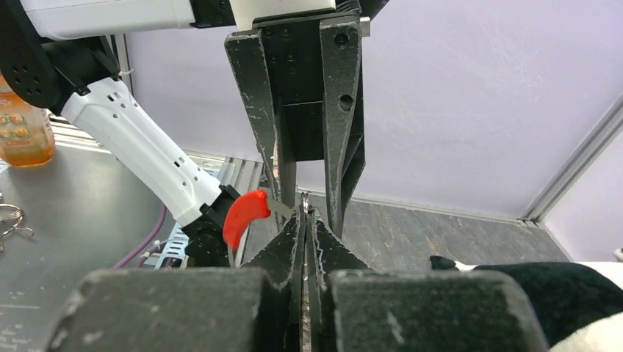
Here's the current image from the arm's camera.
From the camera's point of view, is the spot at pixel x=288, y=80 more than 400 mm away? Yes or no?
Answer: No
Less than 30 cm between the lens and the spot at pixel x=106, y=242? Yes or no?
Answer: No
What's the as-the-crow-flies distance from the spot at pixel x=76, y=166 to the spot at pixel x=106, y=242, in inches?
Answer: 8.8 in
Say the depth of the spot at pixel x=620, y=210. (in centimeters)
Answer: 64.4 cm
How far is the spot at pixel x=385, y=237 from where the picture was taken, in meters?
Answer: 0.645 m
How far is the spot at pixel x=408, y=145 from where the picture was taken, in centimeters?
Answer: 72.7 cm
